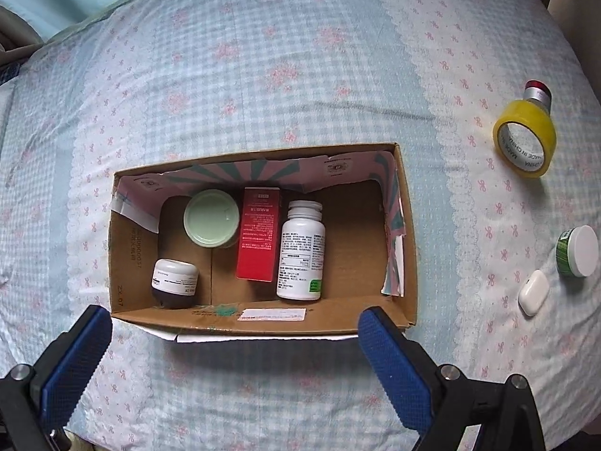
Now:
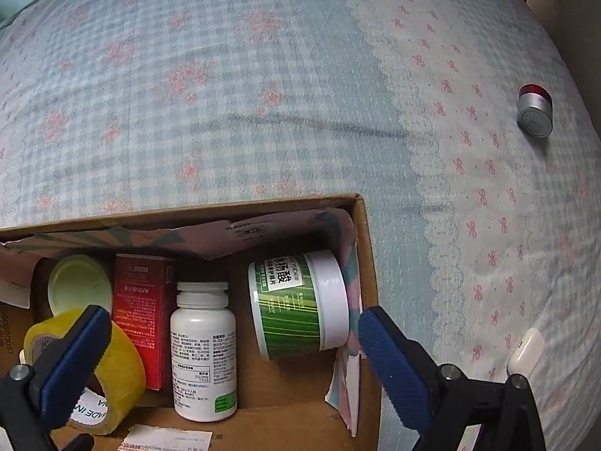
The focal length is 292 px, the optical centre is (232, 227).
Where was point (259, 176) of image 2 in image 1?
[337, 141]
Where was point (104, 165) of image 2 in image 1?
[225, 131]
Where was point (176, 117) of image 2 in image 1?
[278, 101]
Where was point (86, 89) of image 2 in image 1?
[203, 77]
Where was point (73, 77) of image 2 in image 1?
[187, 67]
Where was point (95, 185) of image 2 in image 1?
[218, 145]
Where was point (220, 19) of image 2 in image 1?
[302, 32]
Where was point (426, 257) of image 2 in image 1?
[448, 201]
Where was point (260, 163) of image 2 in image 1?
[337, 134]
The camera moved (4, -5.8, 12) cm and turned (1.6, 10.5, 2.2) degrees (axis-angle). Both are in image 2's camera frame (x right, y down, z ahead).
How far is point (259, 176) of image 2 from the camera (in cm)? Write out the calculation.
Match in image 1: (337, 141)
Lens distortion: too large to triangulate
Estimated depth ≈ 23.9 cm
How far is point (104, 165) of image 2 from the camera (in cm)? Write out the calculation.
Match in image 1: (225, 131)
Lens distortion: too large to triangulate
Estimated depth ≈ 26.3 cm
